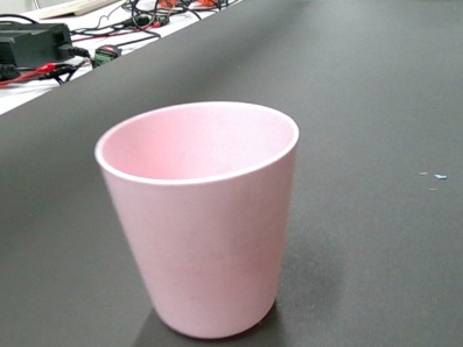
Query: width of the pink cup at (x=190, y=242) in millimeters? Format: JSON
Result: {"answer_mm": 64}
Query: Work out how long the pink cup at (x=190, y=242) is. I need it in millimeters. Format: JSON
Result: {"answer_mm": 98}
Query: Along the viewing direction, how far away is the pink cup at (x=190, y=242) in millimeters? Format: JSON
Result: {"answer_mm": 155}
